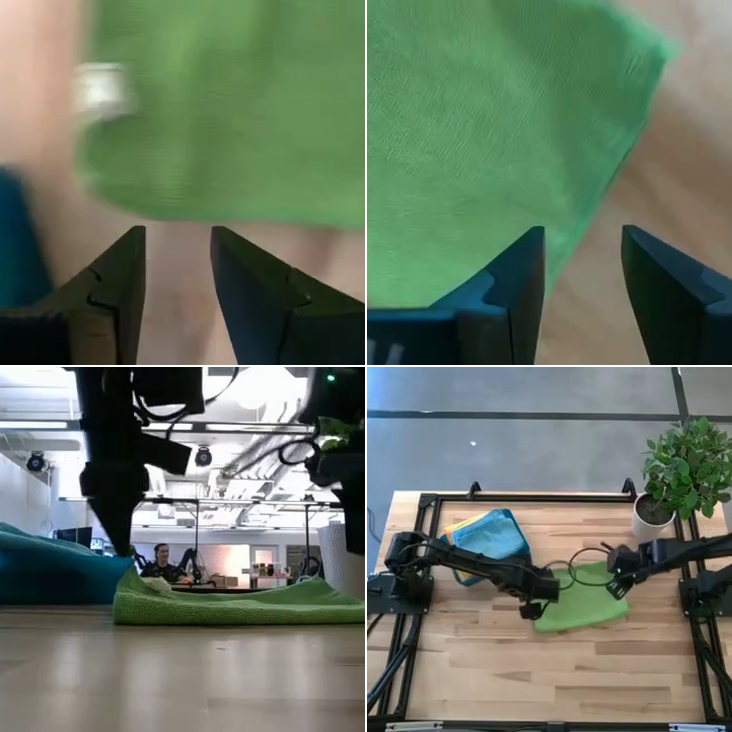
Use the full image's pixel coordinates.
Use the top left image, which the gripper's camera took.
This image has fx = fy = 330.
Image vertical correction to aim the fingers at the cloth at pixel (284, 111) ... up
the cloth at pixel (284, 111) lateral side vs the fingertips ... right
